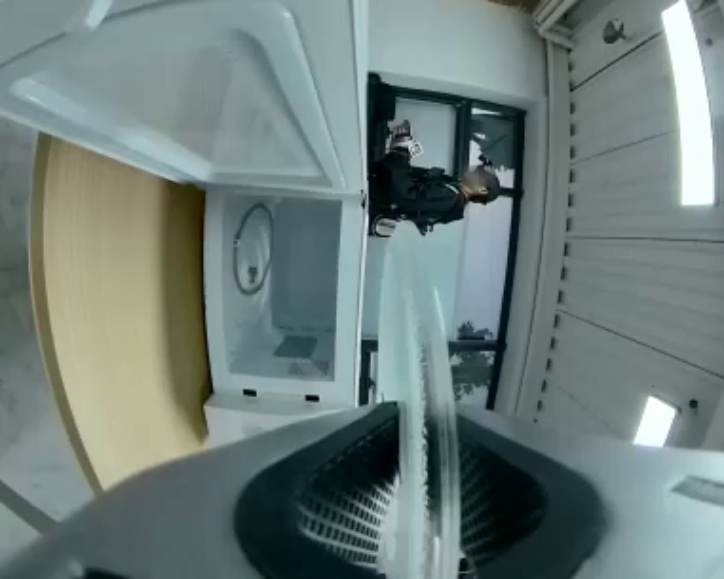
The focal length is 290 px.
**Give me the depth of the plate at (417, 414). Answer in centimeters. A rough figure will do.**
Maybe 10 cm.

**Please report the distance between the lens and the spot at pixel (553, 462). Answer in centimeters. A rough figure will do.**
Estimated at 6 cm.

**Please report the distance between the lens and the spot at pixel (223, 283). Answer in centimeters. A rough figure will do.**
Close to 43 cm.

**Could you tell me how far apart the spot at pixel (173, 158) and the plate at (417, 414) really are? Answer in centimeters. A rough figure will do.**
It comes to 32 cm.

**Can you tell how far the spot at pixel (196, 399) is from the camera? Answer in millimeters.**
Depth: 428 mm.

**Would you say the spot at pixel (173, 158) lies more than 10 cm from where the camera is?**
Yes

